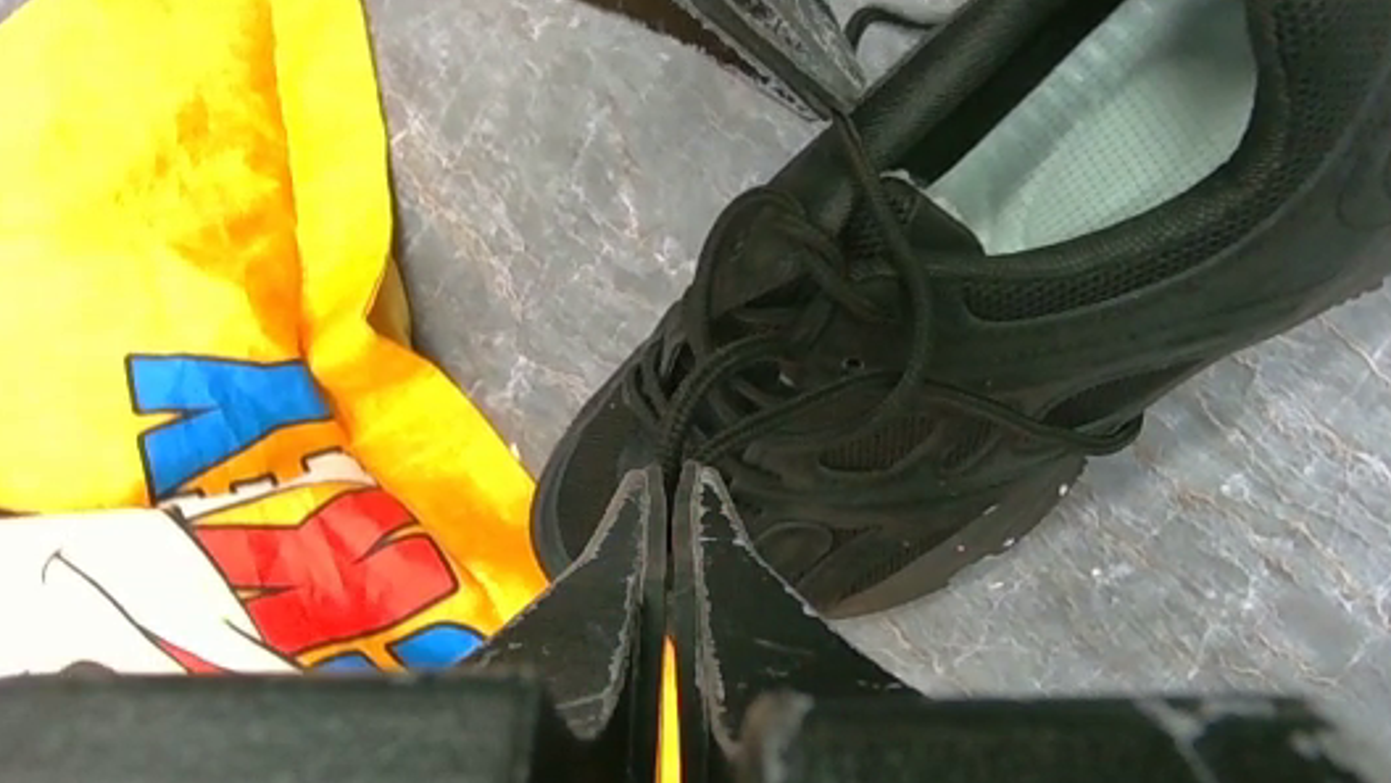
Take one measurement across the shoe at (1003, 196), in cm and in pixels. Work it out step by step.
Physical size ≈ 8.9 cm
Edge pixels: (908, 55), (1144, 404)
Size in the image = √((1144 - 908)² + (404 - 55)²) = 421 px
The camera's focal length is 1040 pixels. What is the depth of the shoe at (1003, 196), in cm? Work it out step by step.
Depth = focal length · physical size / size in the image = 1040 · 8.9 / 421 = 22.0 cm
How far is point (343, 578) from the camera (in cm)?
34.4
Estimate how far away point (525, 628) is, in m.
0.09
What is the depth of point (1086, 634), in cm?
28.1
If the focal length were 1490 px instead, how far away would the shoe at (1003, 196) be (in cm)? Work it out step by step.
Depth = focal length · physical size / size in the image = 1490 · 8.9 / 421 = 31.5 cm
